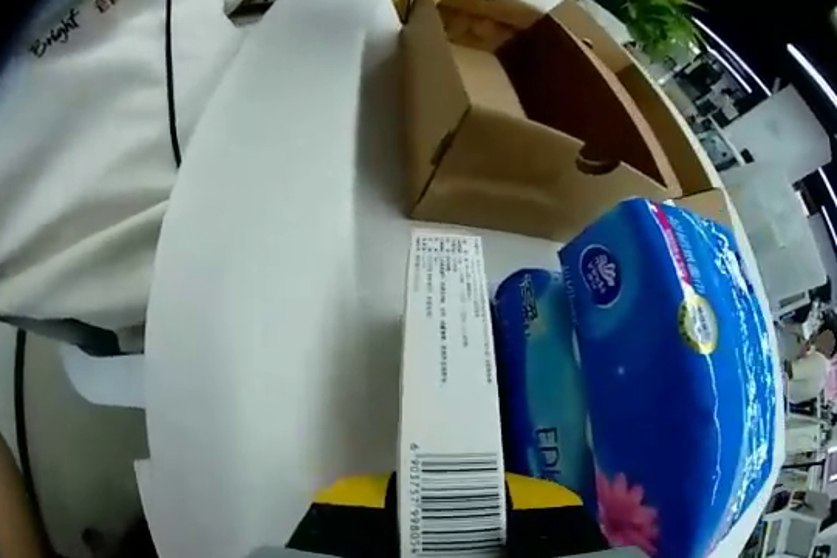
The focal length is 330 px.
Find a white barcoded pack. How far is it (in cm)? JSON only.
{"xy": [452, 501], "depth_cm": 8.0}
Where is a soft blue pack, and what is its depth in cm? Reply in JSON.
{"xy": [666, 311], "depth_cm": 8.5}
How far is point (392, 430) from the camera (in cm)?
16.0
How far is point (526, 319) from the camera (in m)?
0.155
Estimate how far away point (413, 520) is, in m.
0.077
